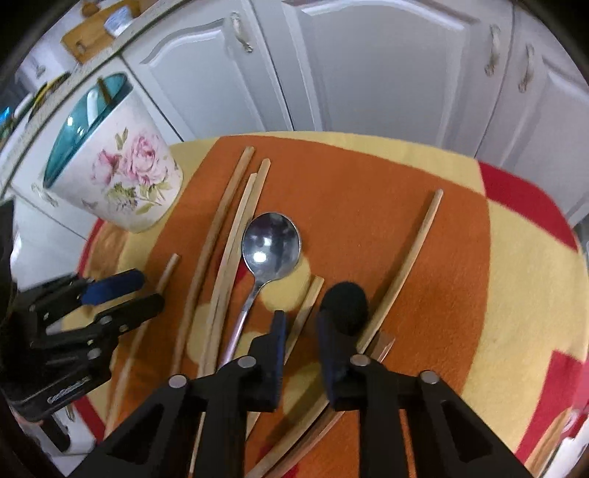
The estimated depth of the steel spoon at (271,246) from the camera is 12.9 cm.
The depth of the floral cup at (121,175) is 12.9 cm.
In terms of distance to the camera, between the chopstick at (308,298) and the spot at (177,228) the larger belongs to the spot at (177,228).
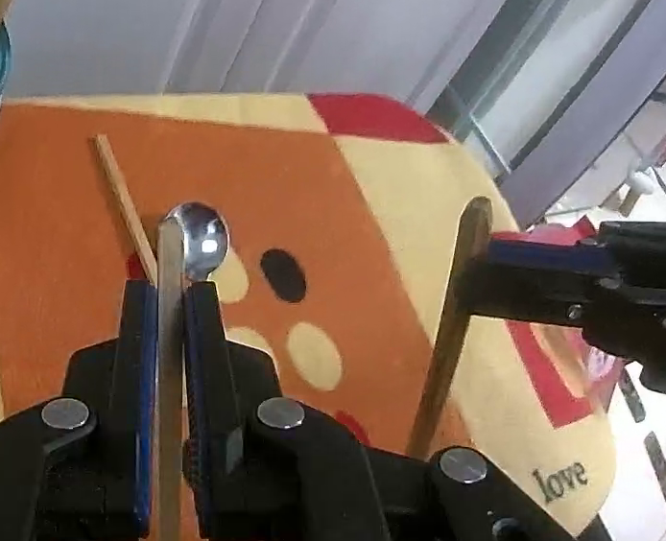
The estimated depth of the spot at (565,48) from the camera is 98.3 cm.
The depth of the spot at (399,30) is 85.3 cm.
In terms of distance to the camera, between the spot at (373,207) and the spot at (525,307) the larger belongs to the spot at (373,207).
